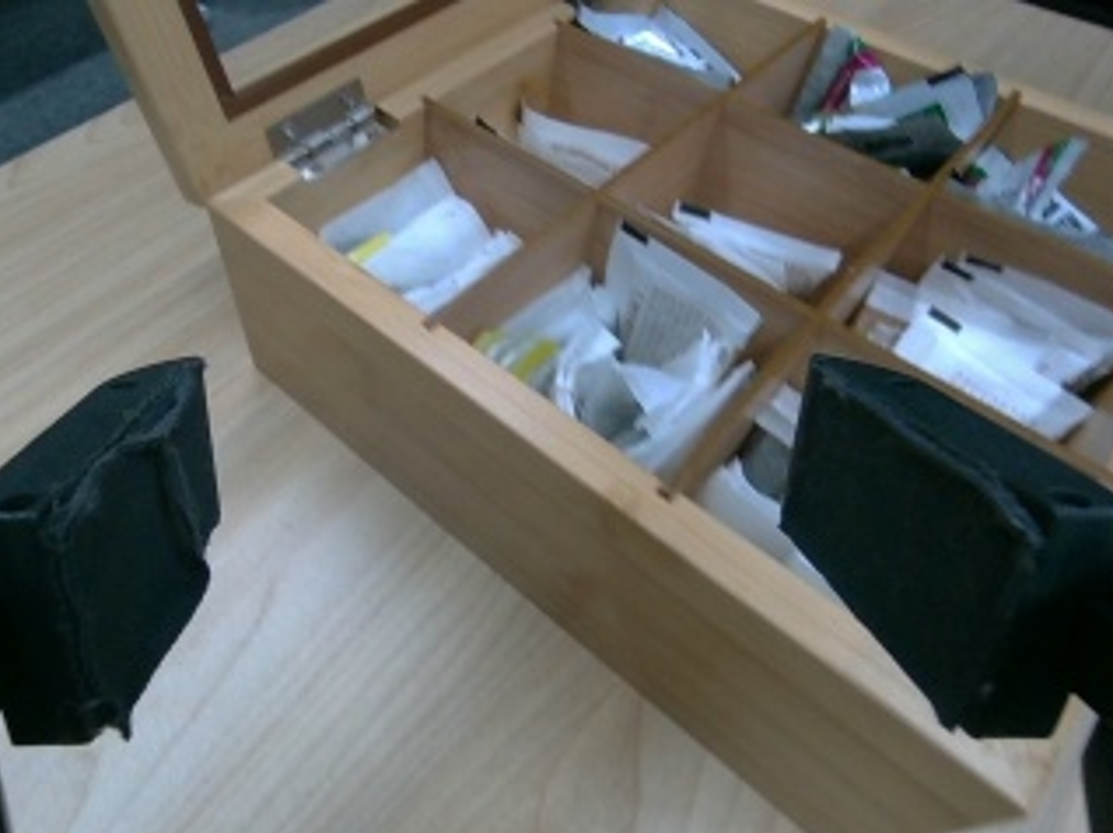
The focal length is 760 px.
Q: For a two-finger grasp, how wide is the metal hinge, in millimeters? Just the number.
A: 18
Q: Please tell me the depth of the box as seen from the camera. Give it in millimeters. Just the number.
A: 159
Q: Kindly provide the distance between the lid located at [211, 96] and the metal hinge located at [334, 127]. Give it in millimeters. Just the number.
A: 40
